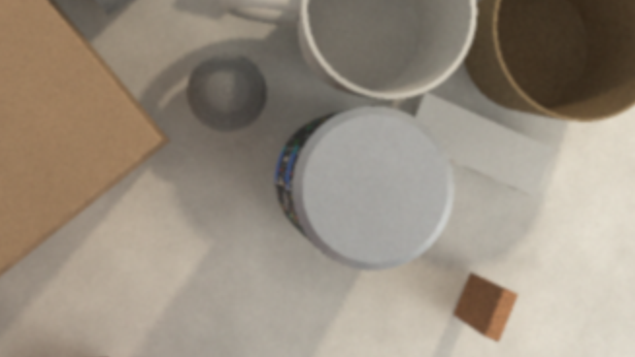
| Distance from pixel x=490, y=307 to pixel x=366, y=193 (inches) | 4.5 inches |
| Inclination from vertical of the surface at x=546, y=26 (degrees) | 90 degrees |
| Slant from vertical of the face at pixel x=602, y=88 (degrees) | 6 degrees |
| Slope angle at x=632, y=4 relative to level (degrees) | 84 degrees |
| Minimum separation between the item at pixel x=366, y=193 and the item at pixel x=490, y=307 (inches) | 2.2 inches |
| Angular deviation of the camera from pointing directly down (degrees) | 7 degrees |
